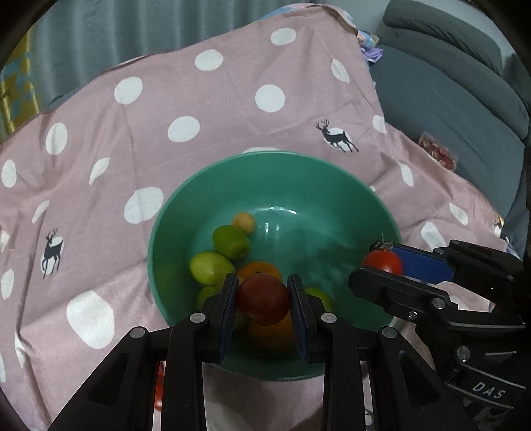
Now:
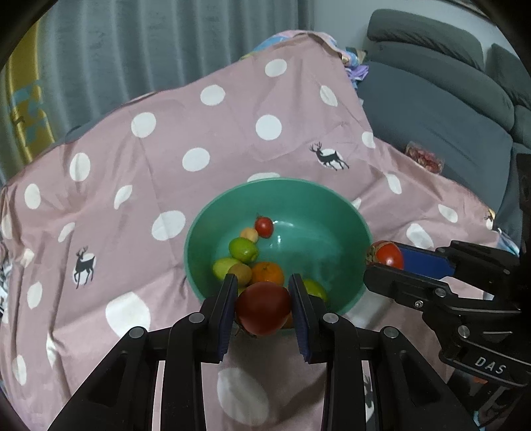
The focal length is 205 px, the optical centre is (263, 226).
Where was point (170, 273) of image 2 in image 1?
[138, 268]
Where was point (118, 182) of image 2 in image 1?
[96, 155]
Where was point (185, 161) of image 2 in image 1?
[171, 131]
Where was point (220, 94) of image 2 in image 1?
[218, 60]
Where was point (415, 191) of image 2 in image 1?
[427, 185]
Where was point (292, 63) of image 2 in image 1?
[302, 33]
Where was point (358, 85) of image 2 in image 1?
[371, 67]
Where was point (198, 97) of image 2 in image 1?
[193, 62]
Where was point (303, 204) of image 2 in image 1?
[310, 187]
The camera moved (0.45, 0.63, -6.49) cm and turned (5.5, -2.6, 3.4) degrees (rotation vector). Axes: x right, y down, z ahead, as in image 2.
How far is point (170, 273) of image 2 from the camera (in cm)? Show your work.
Match in image 1: (138, 268)
Lens distortion: too large to triangulate
Depth by eye ≈ 23.8 cm
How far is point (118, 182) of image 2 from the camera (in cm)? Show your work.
Match in image 1: (96, 155)
Lens distortion: too large to triangulate
Depth by eye ≈ 40.7 cm
